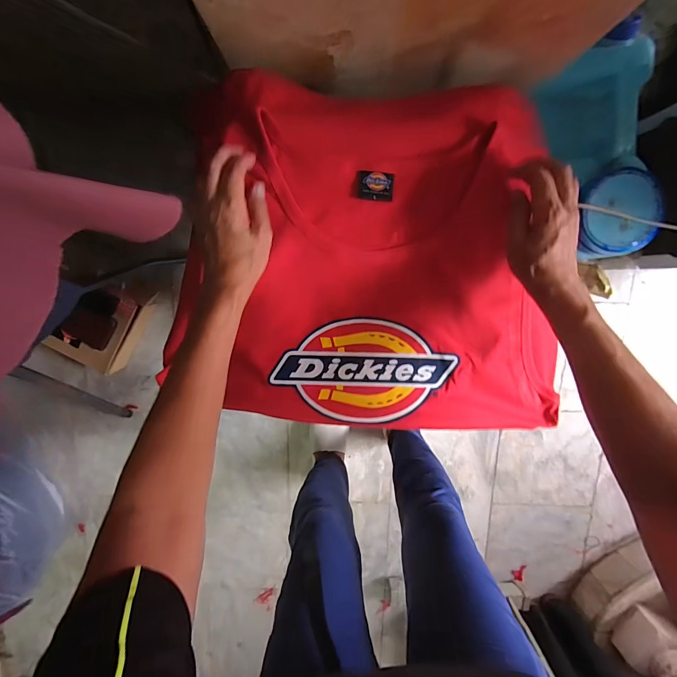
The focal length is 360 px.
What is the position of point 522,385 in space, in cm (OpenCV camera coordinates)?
(24.3, 6.2, 47.1)

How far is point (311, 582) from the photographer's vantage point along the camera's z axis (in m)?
0.48

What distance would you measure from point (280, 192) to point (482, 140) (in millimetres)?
229

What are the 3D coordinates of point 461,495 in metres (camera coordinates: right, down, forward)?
(0.362, 0.459, 1.048)

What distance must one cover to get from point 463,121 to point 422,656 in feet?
2.20

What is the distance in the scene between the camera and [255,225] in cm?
36.3

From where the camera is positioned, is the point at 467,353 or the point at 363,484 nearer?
the point at 467,353

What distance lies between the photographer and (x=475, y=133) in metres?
0.39

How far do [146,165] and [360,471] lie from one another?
906 millimetres

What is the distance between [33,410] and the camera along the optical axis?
98.0 centimetres

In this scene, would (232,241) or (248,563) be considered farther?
(248,563)

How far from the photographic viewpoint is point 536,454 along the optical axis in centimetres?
103.4

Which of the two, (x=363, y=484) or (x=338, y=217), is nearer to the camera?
(x=338, y=217)

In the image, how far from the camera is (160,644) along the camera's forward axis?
197mm

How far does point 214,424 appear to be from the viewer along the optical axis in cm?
34.6

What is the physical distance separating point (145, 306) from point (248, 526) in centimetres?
69.8

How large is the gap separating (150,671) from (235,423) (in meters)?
0.83

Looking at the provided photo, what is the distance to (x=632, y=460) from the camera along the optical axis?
30.8 cm

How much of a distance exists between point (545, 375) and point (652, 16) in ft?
2.28

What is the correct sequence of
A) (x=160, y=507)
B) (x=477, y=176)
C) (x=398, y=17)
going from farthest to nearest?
(x=477, y=176), (x=398, y=17), (x=160, y=507)

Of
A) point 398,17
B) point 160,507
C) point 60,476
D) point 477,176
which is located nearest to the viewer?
point 160,507

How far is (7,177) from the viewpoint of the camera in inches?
5.69

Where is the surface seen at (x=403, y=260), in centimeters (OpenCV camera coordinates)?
(7.9, -9.4, 43.0)
